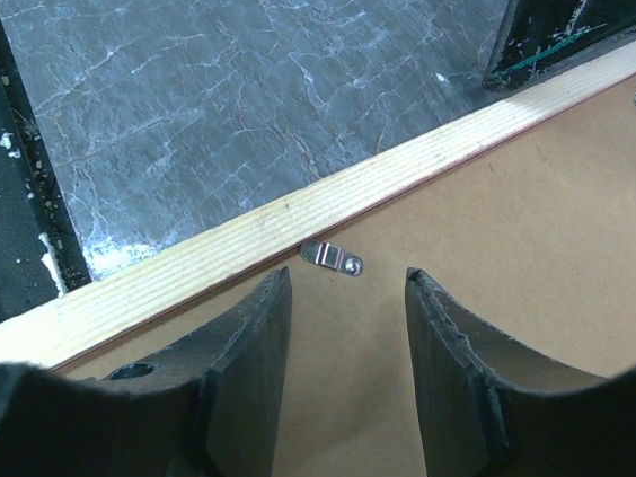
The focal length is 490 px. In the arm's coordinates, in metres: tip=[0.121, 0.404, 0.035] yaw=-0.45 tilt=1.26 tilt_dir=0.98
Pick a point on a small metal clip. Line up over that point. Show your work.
Small metal clip: pixel (324, 254)
Spot straight below the gripper: (330, 289)
Error right in the picture ≈ -0.004 m
Error up in the picture ≈ 0.010 m
Picture right, in the arm's axes = (cos(yaw), sin(yaw)) = (cos(-0.45), sin(-0.45)) = (0.900, -0.435)
Picture up, in the arm's axes = (-sin(yaw), cos(yaw)) = (0.435, 0.900)
Move = error right * picture right + error up * picture up = -0.004 * (0.900, -0.435) + 0.010 * (0.435, 0.900) = (0.001, 0.011) m
Goal = tip + move = (0.121, 0.404) + (0.001, 0.011) = (0.122, 0.415) m
Length of the move = sqrt(0.001^2 + 0.011^2) = 0.011 m
Lined up before moving (within 0.02 m)? 0.011 < 0.02, so yes
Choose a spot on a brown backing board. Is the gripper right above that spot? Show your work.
Brown backing board: pixel (628, 237)
Spot straight below the gripper: (330, 289)
Error right in the picture ≈ 0.146 m
Error up in the picture ≈ 0.035 m
Picture right, in the arm's axes = (cos(yaw), sin(yaw)) = (cos(-0.45), sin(-0.45)) = (0.900, -0.435)
Picture up, in the arm's axes = (-sin(yaw), cos(yaw)) = (0.435, 0.900)
Move = error right * picture right + error up * picture up = 0.146 * (0.900, -0.435) + 0.035 * (0.435, 0.900) = (0.147, -0.032) m
Goal = tip + move = (0.121, 0.404) + (0.147, -0.032) = (0.268, 0.372) m
Length of the move = sqrt(0.147^2 + (-0.032)^2) = 0.150 m
Lined up (within 0.02 m)? 0.150 >= 0.02, so no
